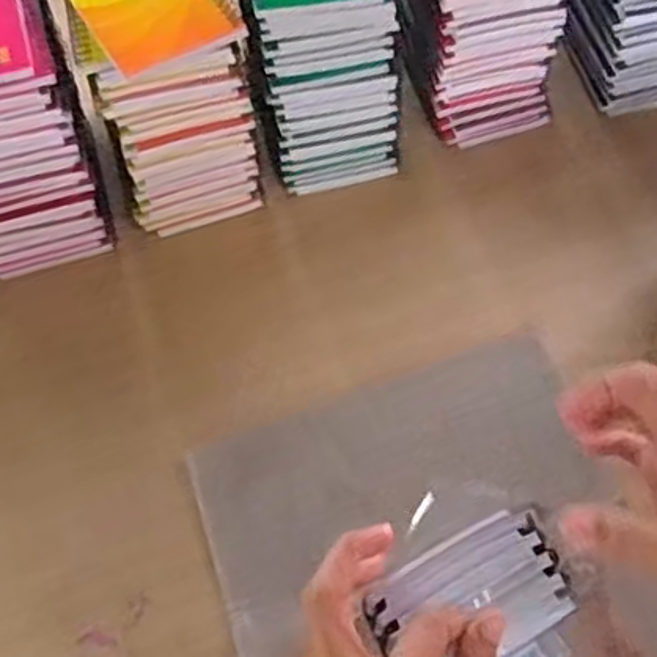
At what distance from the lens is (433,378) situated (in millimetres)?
677

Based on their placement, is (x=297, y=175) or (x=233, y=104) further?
(x=297, y=175)

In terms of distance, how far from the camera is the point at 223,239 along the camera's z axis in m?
0.734

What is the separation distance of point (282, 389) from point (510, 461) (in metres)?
0.163

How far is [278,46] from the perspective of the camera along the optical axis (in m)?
0.625

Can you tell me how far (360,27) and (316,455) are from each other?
284mm

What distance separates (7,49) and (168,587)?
0.342 meters

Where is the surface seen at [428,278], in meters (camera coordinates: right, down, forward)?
(0.074, -0.037, 0.704)

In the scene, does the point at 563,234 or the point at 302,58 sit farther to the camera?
the point at 563,234

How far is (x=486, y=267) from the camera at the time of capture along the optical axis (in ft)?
2.319

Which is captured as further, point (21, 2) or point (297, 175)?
point (297, 175)

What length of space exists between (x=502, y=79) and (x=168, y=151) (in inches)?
9.89

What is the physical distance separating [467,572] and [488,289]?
273mm

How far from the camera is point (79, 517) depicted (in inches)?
25.28

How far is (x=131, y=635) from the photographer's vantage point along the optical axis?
1.975ft

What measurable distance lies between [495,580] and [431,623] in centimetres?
6.4

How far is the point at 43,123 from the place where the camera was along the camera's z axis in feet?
2.054

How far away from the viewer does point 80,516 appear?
64.3 centimetres

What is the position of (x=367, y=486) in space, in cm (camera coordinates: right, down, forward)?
(2.6, 10.3, 64.3)

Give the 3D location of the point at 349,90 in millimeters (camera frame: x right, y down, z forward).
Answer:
(15, -169, 674)

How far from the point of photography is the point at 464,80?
69.0cm
